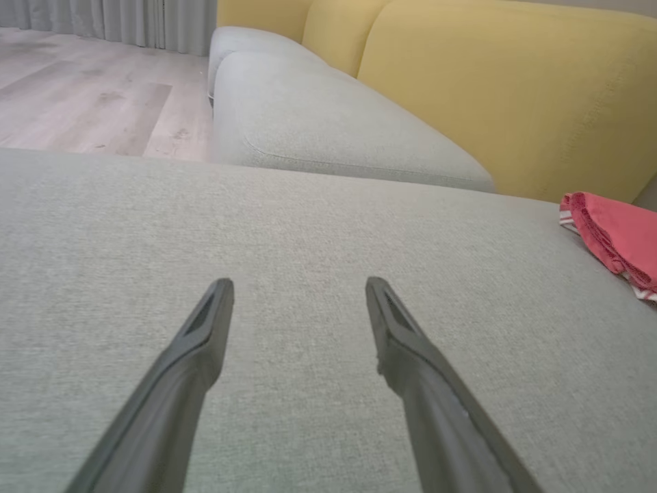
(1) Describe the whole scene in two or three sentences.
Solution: The view looks across the grey seat of a large upholstered sofa with yellow back cushions, with two dark gripper fingers reaching in from the bottom. A folded red cloth with white-striped edging lies on the seat at the right. Pale wood-look flooring and a grey curtain are visible in the upper left.
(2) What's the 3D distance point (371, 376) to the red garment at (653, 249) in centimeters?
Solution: 36.1 cm
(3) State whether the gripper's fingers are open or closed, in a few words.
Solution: Open, with a gap between them
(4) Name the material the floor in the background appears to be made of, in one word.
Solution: Wood
